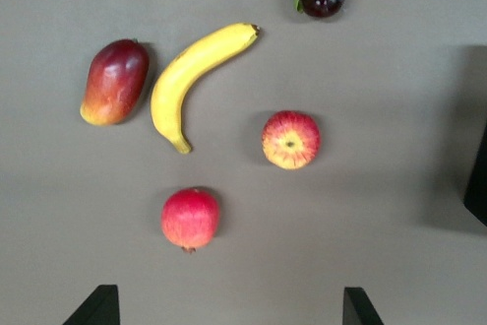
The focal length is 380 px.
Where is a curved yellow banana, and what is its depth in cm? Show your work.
Position in the image: (188, 81)
Opposite edges: (161, 135), (226, 25)
Size in pixels = √((226 − 161)² + (135 − 25)²) = 128 px
Actual size ≈ 16.4 cm
Distance from the camera = focal length × actual size / size in pixels = 380 × 16.4 / 128 = 48.7 cm
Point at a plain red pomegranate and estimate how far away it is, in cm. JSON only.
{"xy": [190, 219], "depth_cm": 49.0}
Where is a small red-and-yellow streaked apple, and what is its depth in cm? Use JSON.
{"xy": [290, 140], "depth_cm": 46.1}
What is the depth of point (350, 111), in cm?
51.3
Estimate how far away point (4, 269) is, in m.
0.590
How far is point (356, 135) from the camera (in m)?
0.520
